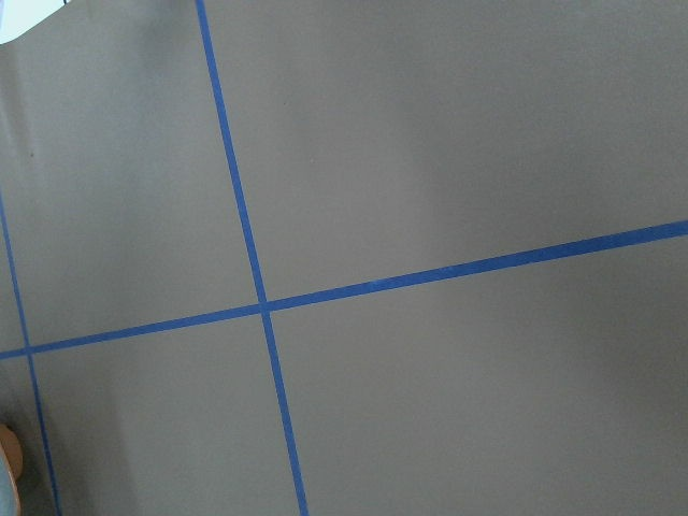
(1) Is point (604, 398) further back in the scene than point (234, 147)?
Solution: no
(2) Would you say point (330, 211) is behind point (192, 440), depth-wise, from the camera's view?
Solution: no
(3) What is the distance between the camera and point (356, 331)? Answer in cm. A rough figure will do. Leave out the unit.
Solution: 45
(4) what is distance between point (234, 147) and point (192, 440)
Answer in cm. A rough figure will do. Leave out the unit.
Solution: 32
